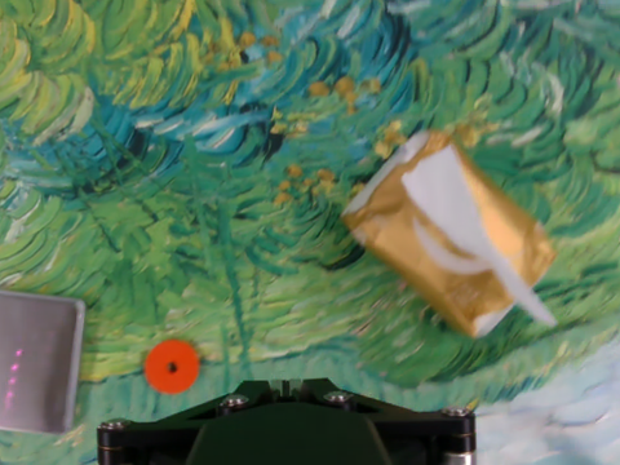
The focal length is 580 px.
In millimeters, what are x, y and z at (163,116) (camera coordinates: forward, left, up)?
(447, 113, 89)

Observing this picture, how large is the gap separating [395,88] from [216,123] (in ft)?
0.468

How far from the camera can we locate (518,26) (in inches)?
18.39

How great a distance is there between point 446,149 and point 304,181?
135 millimetres

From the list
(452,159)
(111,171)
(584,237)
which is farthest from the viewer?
(584,237)

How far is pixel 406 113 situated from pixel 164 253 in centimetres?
21.8

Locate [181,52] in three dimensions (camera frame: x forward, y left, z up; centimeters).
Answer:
(44.7, 9.9, 13.8)

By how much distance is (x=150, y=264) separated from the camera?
448 mm

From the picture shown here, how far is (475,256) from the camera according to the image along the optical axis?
1.293 ft

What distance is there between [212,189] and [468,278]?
20.2cm

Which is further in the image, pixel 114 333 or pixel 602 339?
pixel 602 339

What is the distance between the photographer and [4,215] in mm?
439

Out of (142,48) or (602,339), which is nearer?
(142,48)

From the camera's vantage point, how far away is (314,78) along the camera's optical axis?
456 millimetres

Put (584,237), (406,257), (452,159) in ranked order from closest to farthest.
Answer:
(452,159)
(406,257)
(584,237)

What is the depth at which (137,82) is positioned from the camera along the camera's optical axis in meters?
0.445

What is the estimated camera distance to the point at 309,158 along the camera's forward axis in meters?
0.457

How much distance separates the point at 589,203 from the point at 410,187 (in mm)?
172

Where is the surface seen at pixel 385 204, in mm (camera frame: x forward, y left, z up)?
(407, -53, 19)

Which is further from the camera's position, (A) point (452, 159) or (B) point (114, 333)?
(B) point (114, 333)

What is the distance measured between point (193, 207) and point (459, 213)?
203mm

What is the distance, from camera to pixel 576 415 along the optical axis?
18.71 inches

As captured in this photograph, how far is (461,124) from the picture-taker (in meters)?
0.465
